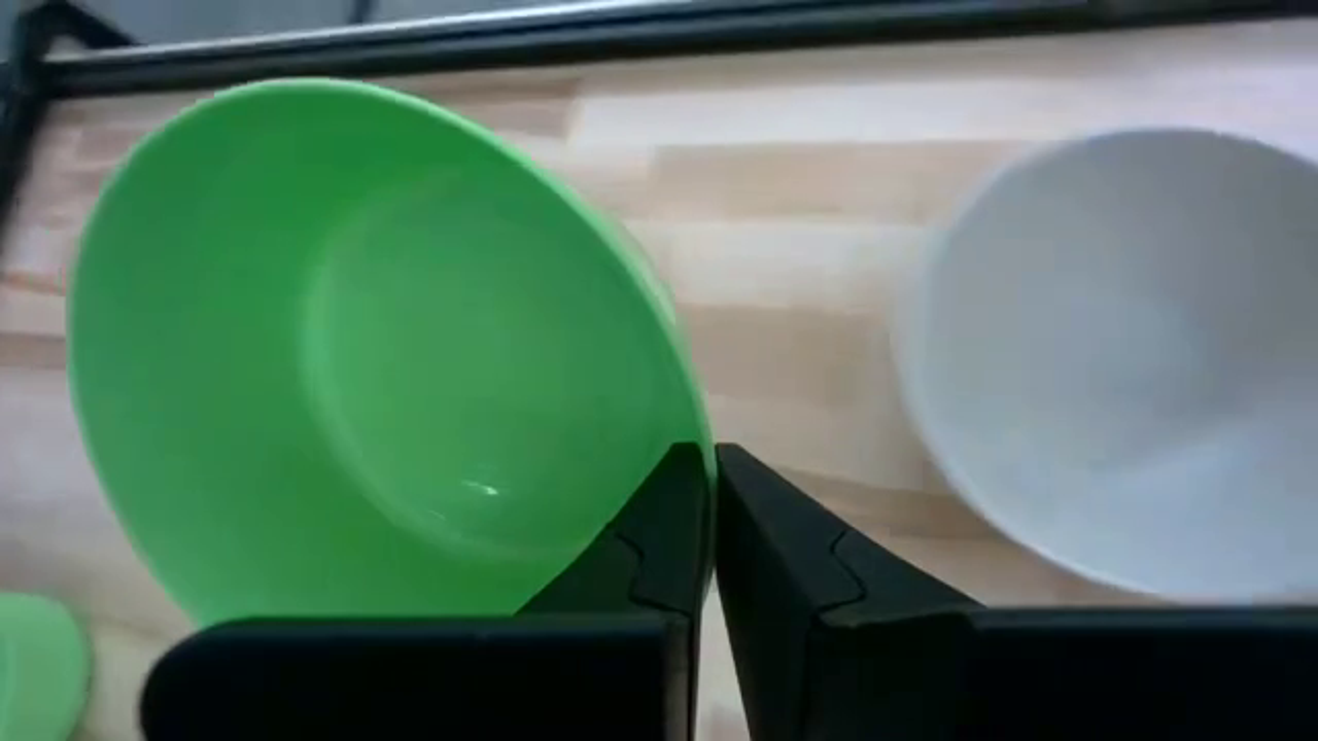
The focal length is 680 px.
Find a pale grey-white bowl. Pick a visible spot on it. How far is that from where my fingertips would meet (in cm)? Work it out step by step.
Where the fingertips would meet: pixel (722, 479), depth ≈ 10.9 cm
Pale grey-white bowl: pixel (1133, 353), depth ≈ 25.9 cm
Forward = object depth - fingertip depth = 25.9 - 10.9 = 15.0 cm
Right of the fingertips ≈ 17.5 cm
Down from the fingertips ≈ -2.3 cm
Distance = √(forward² + right² + down²) = √(15.0² + 17.5² + (-2.3)²) = 23.2 cm
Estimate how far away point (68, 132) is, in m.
0.503
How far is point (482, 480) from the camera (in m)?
0.155
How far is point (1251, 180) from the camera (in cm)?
21.6
